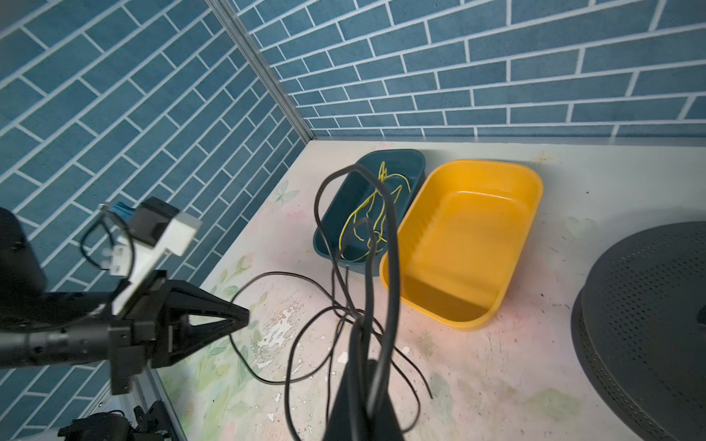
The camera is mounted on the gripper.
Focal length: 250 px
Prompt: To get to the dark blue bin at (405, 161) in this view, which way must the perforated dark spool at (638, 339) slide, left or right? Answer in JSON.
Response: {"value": "left"}

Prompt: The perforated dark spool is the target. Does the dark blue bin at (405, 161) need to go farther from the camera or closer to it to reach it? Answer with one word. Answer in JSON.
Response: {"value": "closer"}

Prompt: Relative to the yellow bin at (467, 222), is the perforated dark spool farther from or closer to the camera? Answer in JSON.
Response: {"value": "closer"}

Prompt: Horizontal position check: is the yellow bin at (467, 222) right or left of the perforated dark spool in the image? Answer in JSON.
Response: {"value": "left"}

